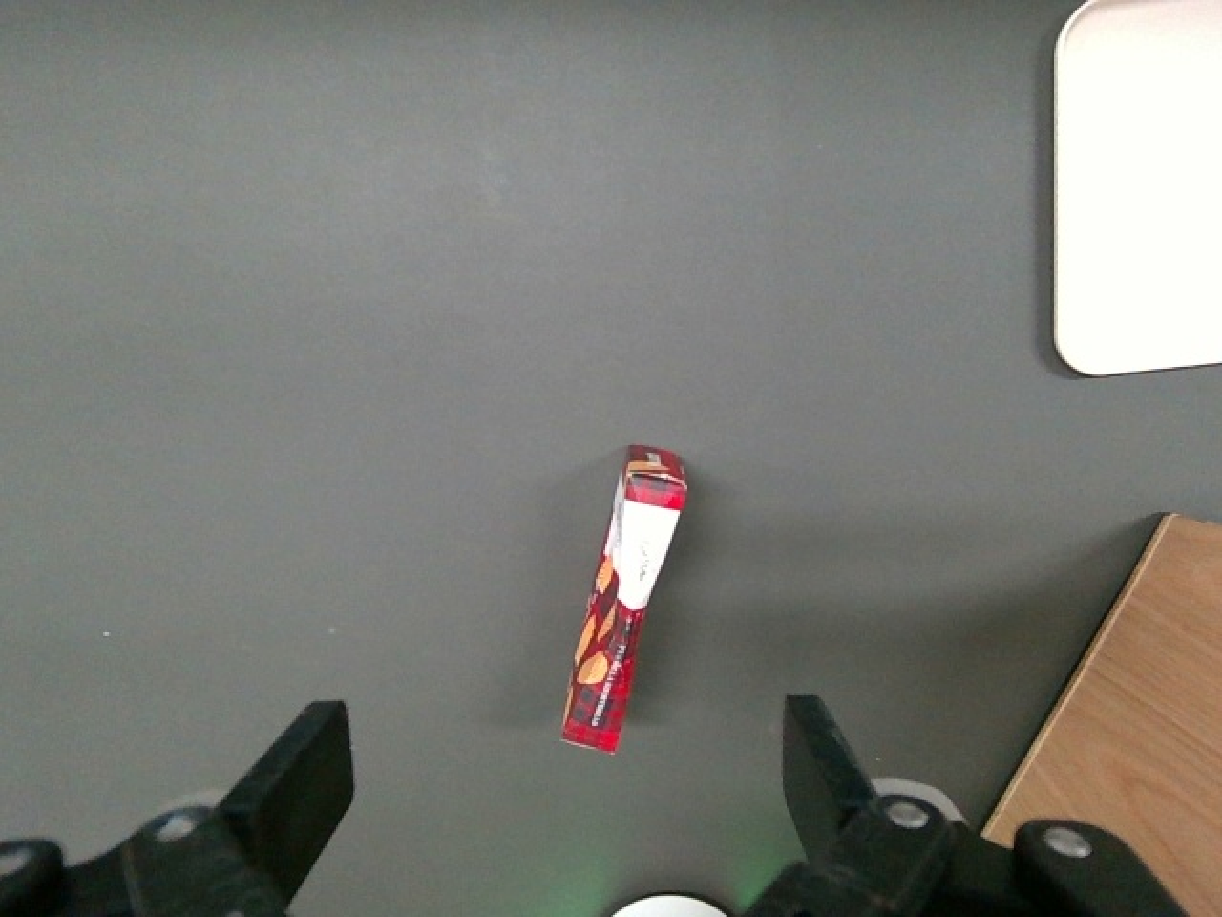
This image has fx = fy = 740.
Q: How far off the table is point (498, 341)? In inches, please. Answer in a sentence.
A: It's 0.0 inches up.
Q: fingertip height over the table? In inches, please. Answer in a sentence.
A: The tips are 17.3 inches up.
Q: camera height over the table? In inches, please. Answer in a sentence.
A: It's 23.2 inches up.
